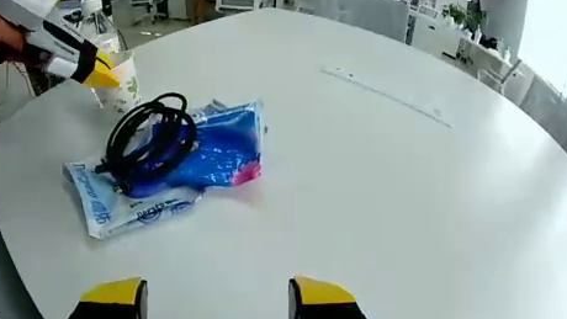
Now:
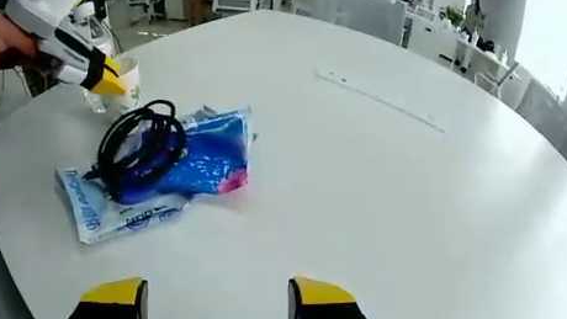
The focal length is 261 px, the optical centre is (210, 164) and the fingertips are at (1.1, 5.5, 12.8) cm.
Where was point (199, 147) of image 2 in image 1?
[209, 140]
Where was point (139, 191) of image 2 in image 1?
[150, 184]
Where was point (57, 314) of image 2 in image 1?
[61, 312]
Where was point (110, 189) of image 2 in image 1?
[120, 182]
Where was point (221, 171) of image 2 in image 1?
[233, 164]
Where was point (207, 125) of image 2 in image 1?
[218, 118]
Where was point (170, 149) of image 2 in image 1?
[181, 142]
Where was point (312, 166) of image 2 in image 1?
[322, 160]
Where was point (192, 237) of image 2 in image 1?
[203, 231]
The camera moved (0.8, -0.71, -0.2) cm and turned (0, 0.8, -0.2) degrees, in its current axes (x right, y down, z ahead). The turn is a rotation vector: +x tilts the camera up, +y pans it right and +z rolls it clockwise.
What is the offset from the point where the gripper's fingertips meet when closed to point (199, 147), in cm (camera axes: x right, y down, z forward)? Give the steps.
Same point in image 1: (209, 140)
Lens distortion: small
Corrected for the turn = (209, 140) rotated by (0, -0.8, 0.2) degrees = (205, 140)
Disparity in y = 140 - 147 = -7 px, too small to triangulate
Estimated depth ~ 28.0 cm
Right of the camera = (x - centre x) * depth / focal length = (199 - 210) * 28.0 / 261 = -1.2 cm
Down from the camera = (y - centre y) * depth / focal length = (147 - 164) * 28.0 / 261 = -1.8 cm
From the fingertips = (right, down, depth) - fingertips = (-1.2, -1.8, 28.0) - (1.1, 5.5, 12.8) = (-2.3, -7.3, 15.2) cm
Would closing now pinch that exact spot? no
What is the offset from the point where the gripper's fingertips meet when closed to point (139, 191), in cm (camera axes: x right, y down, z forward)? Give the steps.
Same point in image 1: (150, 184)
Lens distortion: small
Corrected for the turn = (150, 184) rotated by (0, -0.8, 0.2) degrees = (146, 184)
Disparity in x = 146 - 139 = 7 px, too small to triangulate
Estimated depth ~ 25.5 cm
Right of the camera ~ -7.1 cm
Down from the camera ~ 2.7 cm
From the fingertips = (right, down, depth) - fingertips = (-7.1, 2.7, 25.5) - (1.1, 5.5, 12.8) = (-8.2, -2.8, 12.7) cm
Would closing now pinch that exact spot? no
